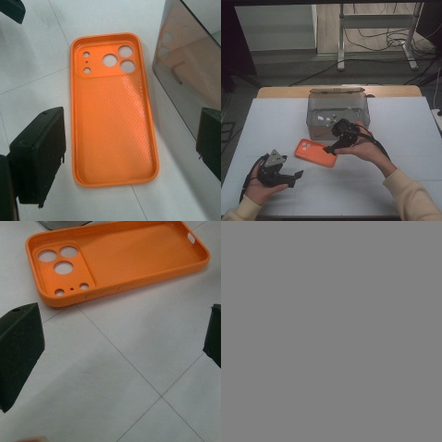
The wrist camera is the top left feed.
Input: Can I get the width of the orange silicone phone case at (x=114, y=108)? Don't use digits.
Output: eight centimetres
Input: Check the length of the orange silicone phone case at (x=114, y=108). Don't use digits.
Output: sixteen centimetres
Input: Range to the orange silicone phone case at (x=114, y=108)? Don't use digits.
Output: twenty centimetres
